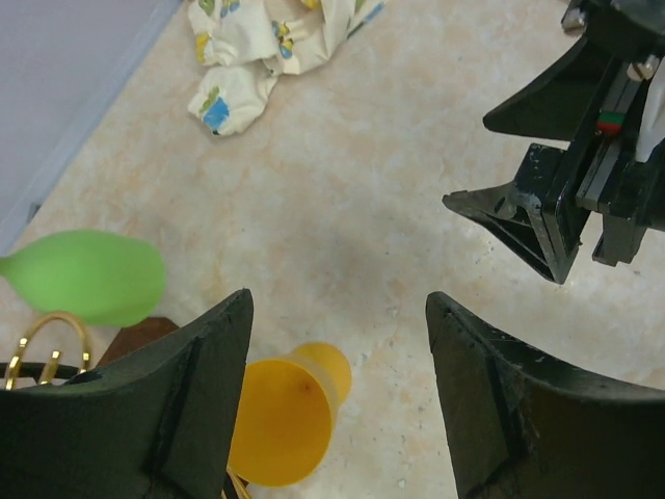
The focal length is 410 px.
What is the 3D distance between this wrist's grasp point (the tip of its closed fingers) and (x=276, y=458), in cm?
19.8

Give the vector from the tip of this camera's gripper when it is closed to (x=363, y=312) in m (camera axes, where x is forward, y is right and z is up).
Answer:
(0.286, 0.026, -0.047)

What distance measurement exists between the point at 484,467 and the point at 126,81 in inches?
23.20

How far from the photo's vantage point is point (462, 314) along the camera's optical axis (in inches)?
4.66

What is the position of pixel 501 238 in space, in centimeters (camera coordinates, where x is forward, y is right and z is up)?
(22.3, 9.0, 0.6)

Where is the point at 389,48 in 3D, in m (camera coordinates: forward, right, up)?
(0.469, 0.060, 0.235)

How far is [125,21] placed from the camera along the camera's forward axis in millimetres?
497

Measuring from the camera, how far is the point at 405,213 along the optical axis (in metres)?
0.442

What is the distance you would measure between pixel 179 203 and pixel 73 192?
0.146 metres

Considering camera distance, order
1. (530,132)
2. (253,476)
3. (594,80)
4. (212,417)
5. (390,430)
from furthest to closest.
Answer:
(390,430) → (253,476) → (530,132) → (594,80) → (212,417)

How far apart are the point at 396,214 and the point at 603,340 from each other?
0.791 feet

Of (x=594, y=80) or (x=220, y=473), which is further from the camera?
(x=594, y=80)

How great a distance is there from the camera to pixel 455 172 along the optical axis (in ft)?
1.444

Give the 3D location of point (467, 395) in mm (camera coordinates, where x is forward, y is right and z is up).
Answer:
(103, 33, -37)

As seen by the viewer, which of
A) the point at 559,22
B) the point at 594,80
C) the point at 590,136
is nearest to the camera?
the point at 590,136

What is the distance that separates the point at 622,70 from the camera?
0.416ft

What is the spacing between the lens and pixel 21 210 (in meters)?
0.514

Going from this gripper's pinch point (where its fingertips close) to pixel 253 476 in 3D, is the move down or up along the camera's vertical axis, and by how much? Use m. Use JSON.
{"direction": "down", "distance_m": 0.133}

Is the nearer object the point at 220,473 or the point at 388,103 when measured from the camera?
the point at 220,473

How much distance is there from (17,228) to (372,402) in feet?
1.617

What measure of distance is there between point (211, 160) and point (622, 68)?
1.417 feet

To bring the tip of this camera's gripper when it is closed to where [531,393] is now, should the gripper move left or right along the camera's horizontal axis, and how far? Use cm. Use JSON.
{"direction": "right", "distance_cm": 3.2}

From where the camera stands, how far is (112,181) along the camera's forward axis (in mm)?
498

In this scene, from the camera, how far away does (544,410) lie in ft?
0.209

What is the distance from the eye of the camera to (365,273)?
17.31 inches

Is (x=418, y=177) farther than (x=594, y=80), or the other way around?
(x=418, y=177)

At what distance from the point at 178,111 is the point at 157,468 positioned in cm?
50.0
